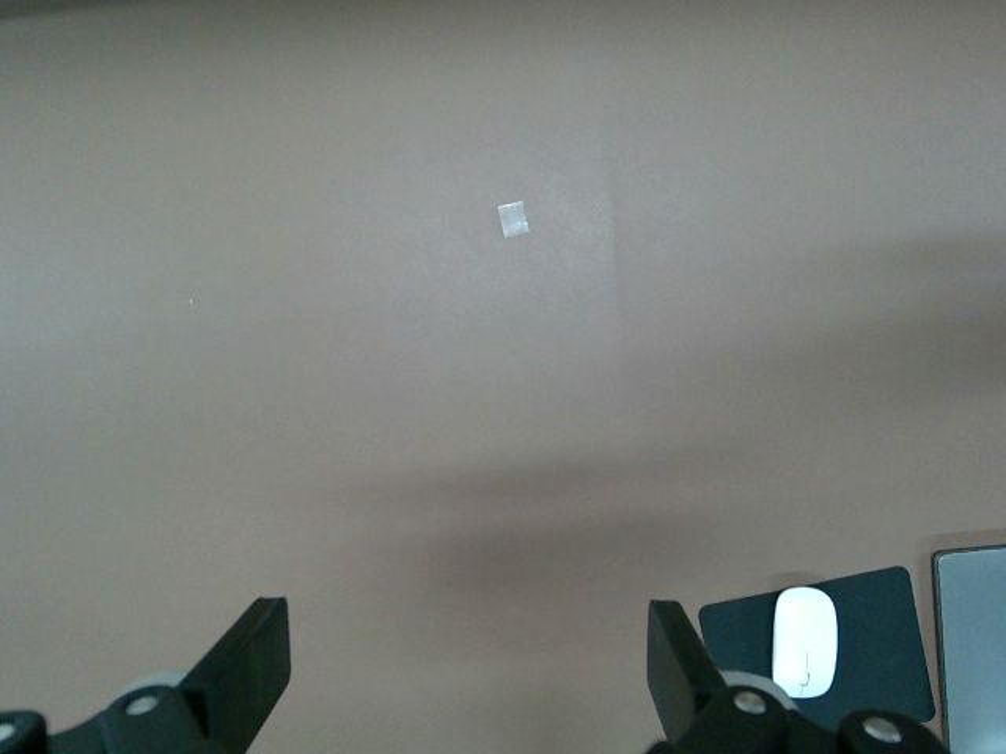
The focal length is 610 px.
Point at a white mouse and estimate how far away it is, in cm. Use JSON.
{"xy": [805, 635], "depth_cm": 57.3}
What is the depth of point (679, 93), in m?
0.546
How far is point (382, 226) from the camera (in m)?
0.575
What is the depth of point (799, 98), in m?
0.541
